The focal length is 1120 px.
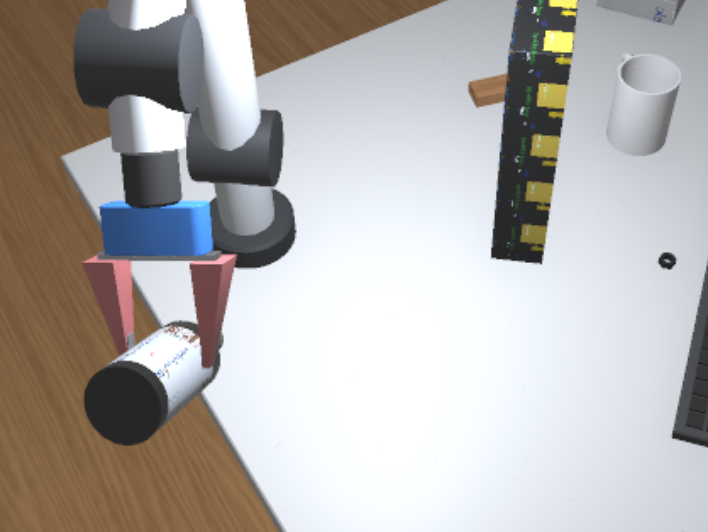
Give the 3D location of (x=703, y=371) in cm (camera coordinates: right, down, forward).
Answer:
(34.5, 10.5, 110.6)

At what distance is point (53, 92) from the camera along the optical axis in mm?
2443

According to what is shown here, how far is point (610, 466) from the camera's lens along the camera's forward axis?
1.060 meters

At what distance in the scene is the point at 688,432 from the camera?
3.494 feet

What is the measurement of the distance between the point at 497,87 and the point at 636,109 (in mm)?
186

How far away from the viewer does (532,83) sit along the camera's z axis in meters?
1.037

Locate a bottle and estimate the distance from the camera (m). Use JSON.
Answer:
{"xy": [148, 383], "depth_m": 0.868}

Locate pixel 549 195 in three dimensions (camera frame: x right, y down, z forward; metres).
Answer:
(0.198, -0.071, 1.142)

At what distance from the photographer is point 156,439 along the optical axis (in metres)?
1.864

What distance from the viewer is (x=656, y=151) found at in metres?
1.327

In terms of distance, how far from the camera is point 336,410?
1.113 meters

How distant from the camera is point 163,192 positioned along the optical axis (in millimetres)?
913

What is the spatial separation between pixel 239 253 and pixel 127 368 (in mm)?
359
